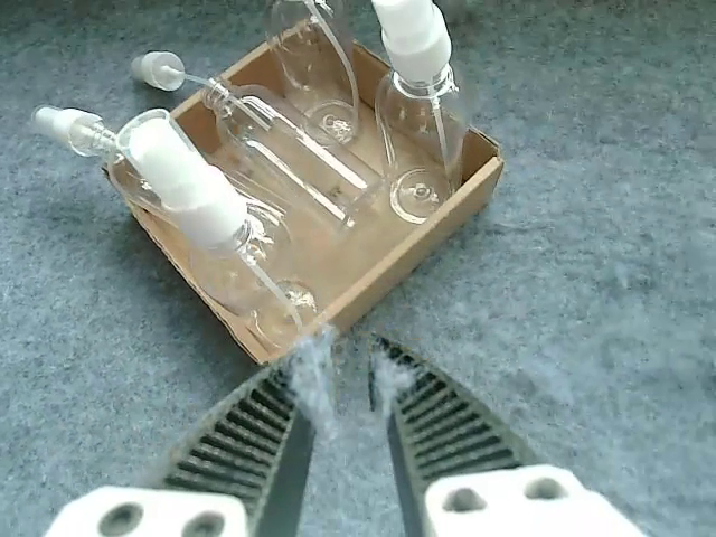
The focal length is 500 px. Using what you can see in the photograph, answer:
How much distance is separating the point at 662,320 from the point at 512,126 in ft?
0.439

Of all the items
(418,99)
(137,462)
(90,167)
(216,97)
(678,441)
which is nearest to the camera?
(418,99)

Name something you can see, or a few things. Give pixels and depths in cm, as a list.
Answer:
- cardboard box [431, 242]: 25.6 cm

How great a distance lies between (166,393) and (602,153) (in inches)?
10.76

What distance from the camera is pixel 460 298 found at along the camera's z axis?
26.6 cm

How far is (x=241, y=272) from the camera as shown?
28.6 cm

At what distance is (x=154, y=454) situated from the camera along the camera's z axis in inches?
10.10

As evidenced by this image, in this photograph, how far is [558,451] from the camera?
234 mm

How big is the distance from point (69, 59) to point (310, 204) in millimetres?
229

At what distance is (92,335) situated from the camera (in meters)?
0.286

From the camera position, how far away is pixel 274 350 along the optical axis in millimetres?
261

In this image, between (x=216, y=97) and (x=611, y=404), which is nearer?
(x=611, y=404)

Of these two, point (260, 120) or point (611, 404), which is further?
point (260, 120)

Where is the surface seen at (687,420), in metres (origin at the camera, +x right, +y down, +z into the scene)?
(0.151, 0.070, 0.231)

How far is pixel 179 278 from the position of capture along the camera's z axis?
294 mm

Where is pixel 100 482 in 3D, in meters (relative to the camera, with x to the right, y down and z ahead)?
(-0.129, 0.109, 0.255)

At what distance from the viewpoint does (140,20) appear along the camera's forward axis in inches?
14.87

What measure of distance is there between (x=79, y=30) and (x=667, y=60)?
0.408 metres
